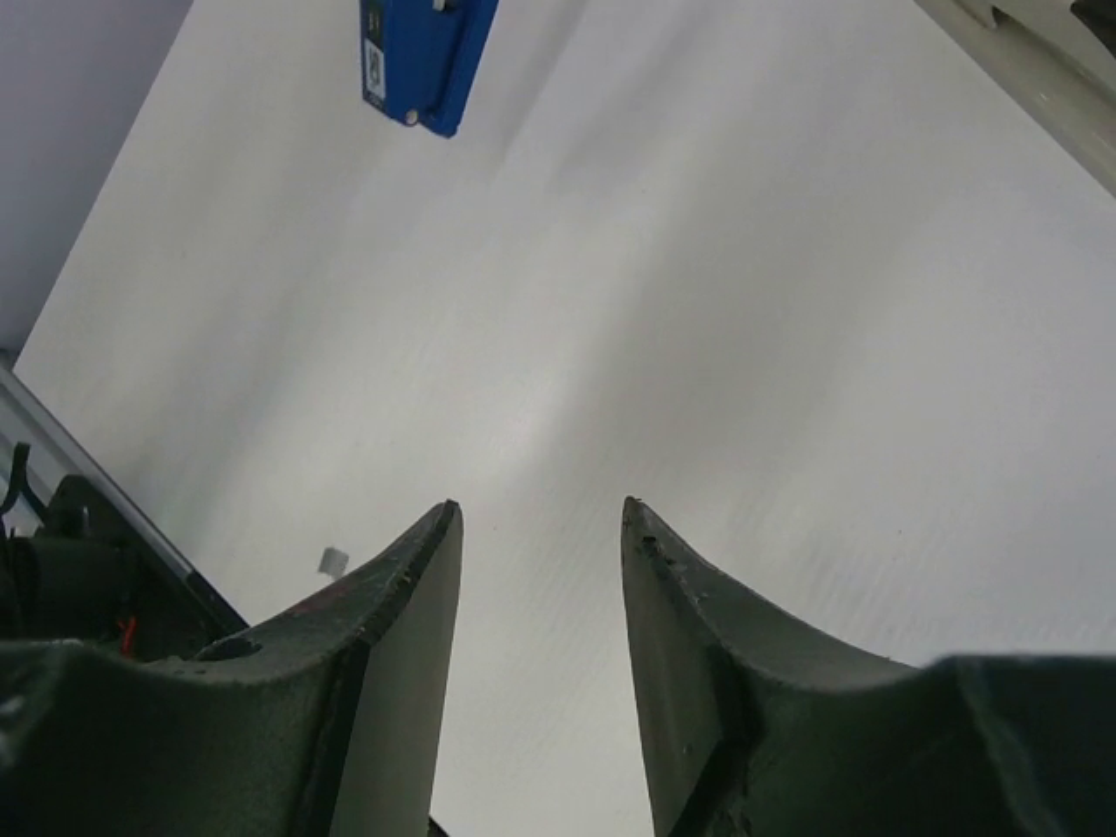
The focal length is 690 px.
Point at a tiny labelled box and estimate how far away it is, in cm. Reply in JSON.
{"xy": [421, 44], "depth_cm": 27.1}
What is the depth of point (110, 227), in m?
0.54
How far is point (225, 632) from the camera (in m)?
0.40
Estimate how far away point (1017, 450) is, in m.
0.25
